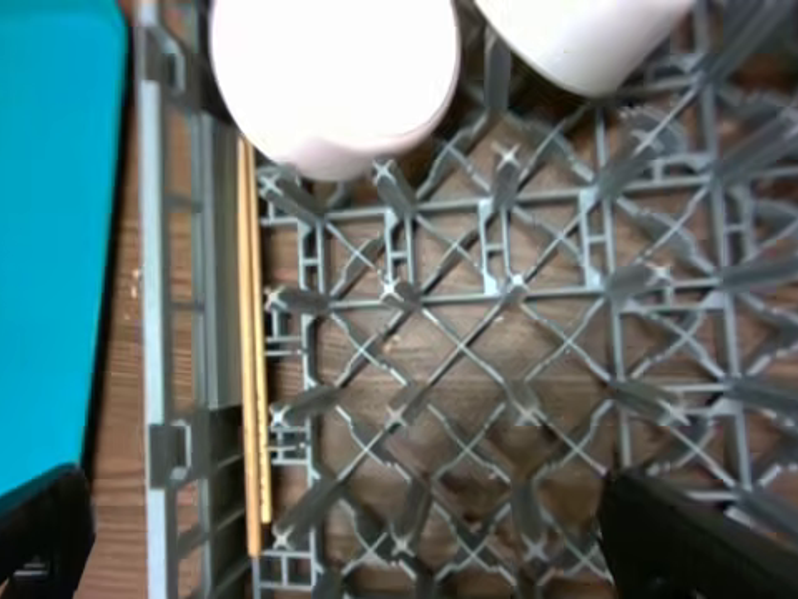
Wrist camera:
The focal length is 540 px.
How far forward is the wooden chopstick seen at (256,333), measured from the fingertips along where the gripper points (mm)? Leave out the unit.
204
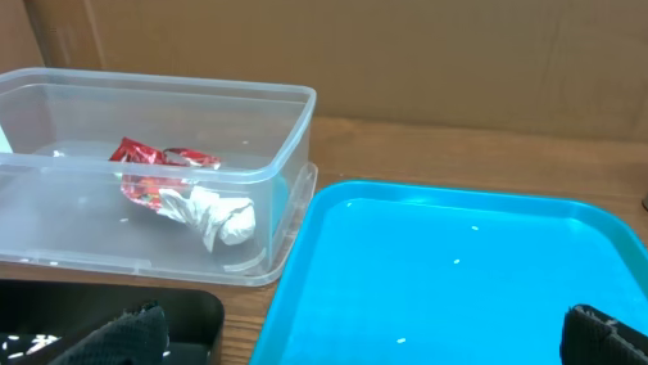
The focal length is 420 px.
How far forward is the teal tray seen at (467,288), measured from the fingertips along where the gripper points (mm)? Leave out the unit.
187
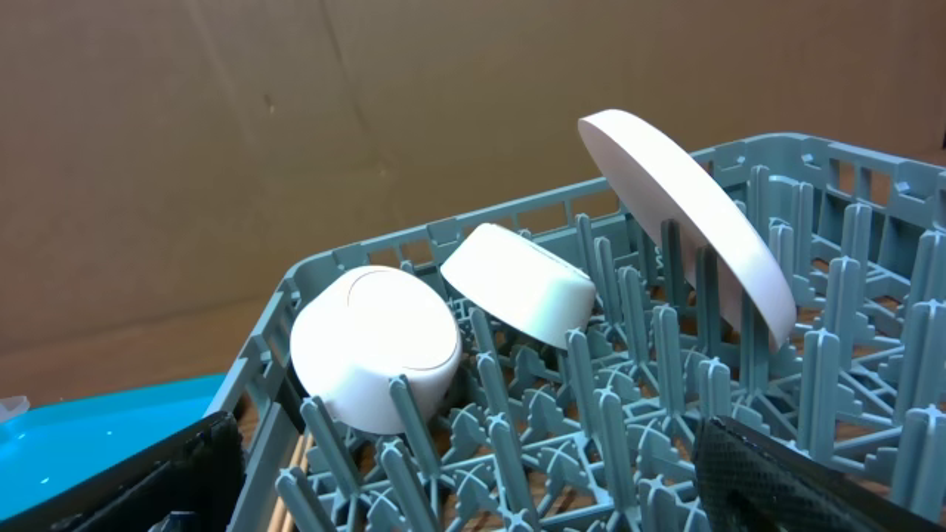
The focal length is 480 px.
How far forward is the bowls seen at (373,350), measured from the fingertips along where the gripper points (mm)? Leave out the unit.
170
